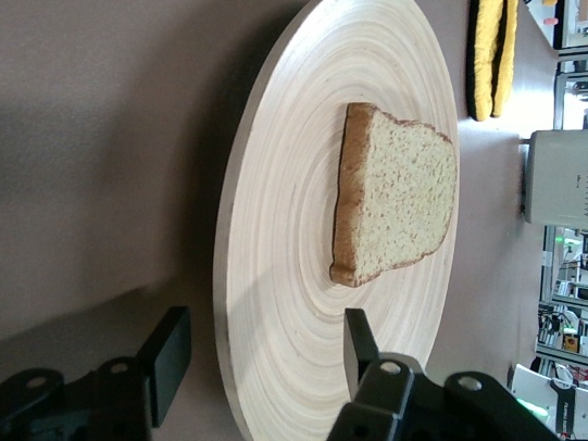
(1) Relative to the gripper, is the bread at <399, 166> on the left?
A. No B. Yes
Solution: A
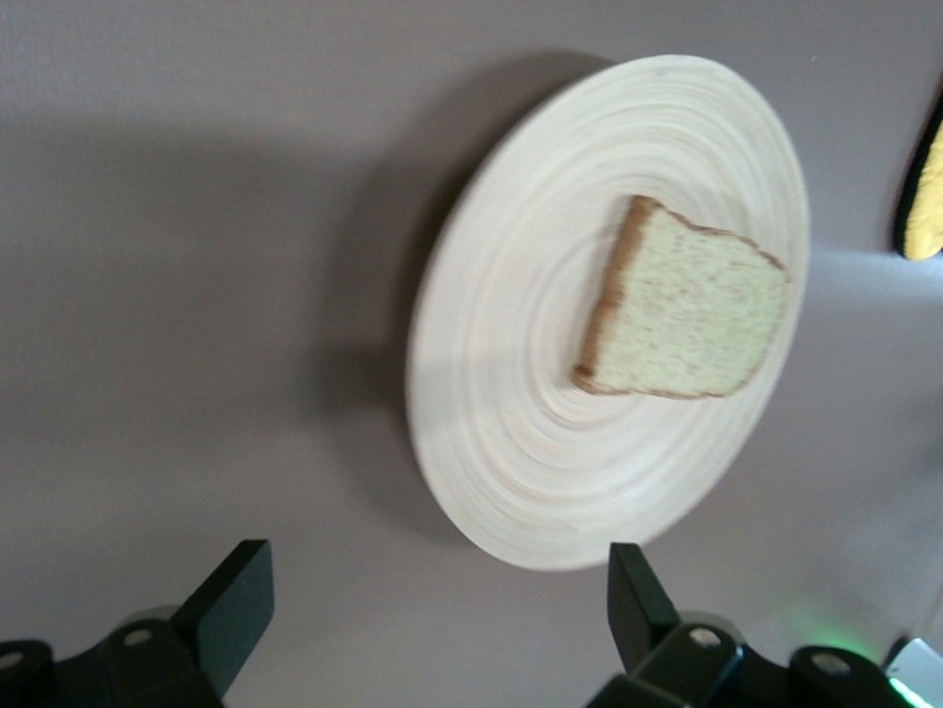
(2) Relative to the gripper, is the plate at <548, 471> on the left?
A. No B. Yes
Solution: A
